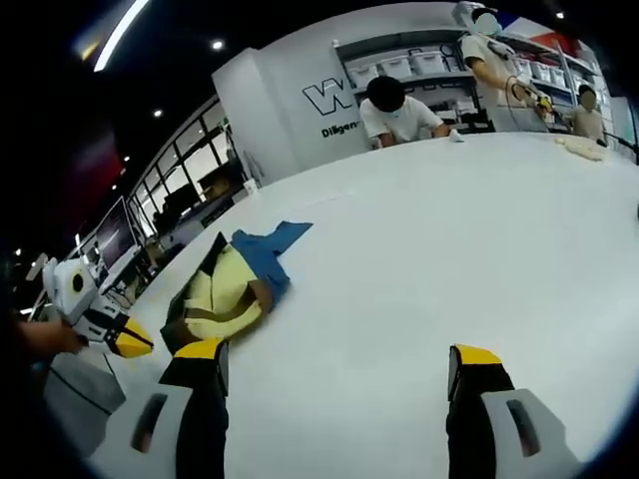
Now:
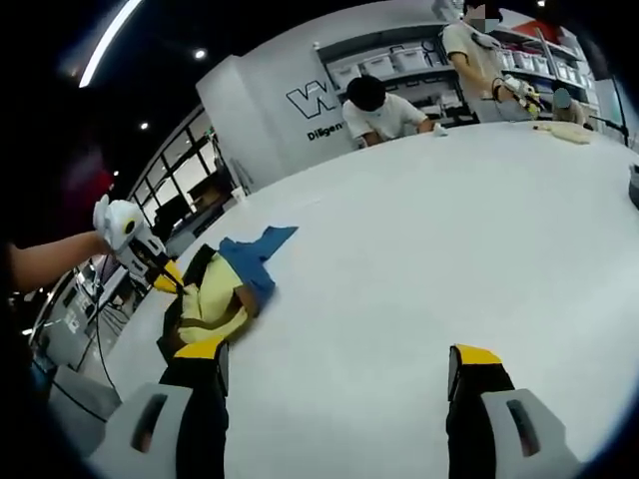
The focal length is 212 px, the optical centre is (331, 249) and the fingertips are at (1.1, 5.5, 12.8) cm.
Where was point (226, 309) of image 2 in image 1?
[238, 303]
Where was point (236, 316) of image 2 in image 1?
[247, 311]
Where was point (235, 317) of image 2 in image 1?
[246, 311]
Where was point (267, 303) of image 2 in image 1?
[281, 299]
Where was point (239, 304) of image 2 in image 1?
[252, 298]
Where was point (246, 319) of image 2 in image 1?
[259, 314]
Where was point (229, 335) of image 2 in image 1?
[239, 330]
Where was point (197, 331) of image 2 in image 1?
[205, 324]
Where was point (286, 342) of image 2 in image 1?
[294, 340]
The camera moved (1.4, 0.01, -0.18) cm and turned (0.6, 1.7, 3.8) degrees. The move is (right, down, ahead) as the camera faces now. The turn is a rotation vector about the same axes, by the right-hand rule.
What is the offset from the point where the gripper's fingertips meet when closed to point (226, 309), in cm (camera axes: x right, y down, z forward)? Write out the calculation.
Match in image 1: (238, 303)
Lens distortion: too large to triangulate
Depth: about 24.1 cm
Right of the camera: about -13.5 cm
Down from the camera: about 7.8 cm
From the fingertips = (right, down, depth) - fingertips = (-13.5, 7.8, 24.1) - (1.1, 5.5, 12.8) = (-14.6, 2.3, 11.3) cm
Between the fingers? no
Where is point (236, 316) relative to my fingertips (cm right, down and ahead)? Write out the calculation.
Match in image 1: (247, 311)
Lens distortion: too large to triangulate
Depth: about 23.6 cm
Right of the camera: about -12.0 cm
Down from the camera: about 8.4 cm
From the fingertips = (right, down, depth) - fingertips = (-12.0, 8.4, 23.6) - (1.1, 5.5, 12.8) = (-13.1, 2.9, 10.8) cm
Between the fingers? no
